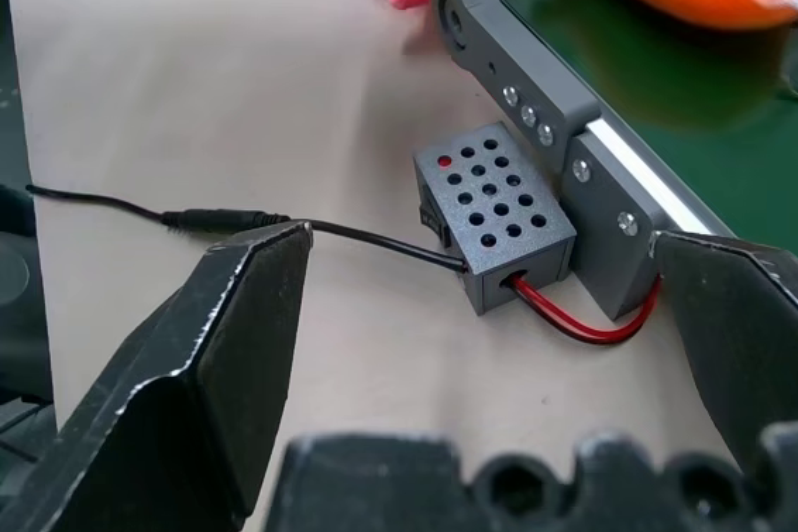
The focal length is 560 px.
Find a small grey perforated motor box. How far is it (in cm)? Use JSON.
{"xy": [496, 215], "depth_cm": 19.5}
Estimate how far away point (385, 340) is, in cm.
20.3
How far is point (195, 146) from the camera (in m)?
0.260
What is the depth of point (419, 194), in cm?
22.7
